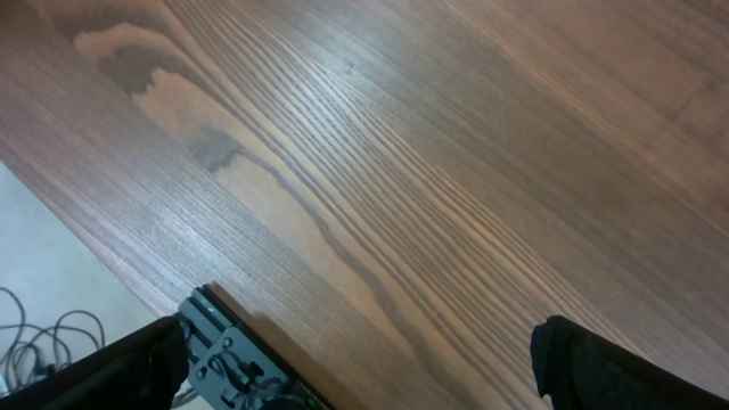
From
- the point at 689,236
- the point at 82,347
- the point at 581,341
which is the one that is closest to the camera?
the point at 581,341

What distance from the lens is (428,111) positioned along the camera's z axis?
0.352 m

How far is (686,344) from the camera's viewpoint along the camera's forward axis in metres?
0.321

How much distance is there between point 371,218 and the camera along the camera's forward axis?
352 mm

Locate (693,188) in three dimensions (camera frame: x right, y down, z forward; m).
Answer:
(0.293, -0.016, 0.328)

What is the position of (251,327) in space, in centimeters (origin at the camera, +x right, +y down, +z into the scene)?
(-11.1, 11.7, 35.6)

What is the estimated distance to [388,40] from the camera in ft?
1.179

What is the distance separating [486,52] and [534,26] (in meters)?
0.051

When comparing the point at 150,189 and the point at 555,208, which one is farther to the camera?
the point at 150,189

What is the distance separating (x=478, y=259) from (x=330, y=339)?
0.158 m

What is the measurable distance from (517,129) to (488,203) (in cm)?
7.5

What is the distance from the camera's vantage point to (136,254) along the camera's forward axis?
370 millimetres

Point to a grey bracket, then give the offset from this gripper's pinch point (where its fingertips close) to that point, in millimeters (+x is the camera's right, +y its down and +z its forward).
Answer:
(228, 353), offset (-125, 100, 239)

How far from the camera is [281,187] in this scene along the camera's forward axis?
1.184ft

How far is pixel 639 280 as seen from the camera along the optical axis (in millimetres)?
328

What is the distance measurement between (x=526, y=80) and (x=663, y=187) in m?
0.156

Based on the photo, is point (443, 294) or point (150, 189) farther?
point (150, 189)

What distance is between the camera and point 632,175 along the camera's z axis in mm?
333
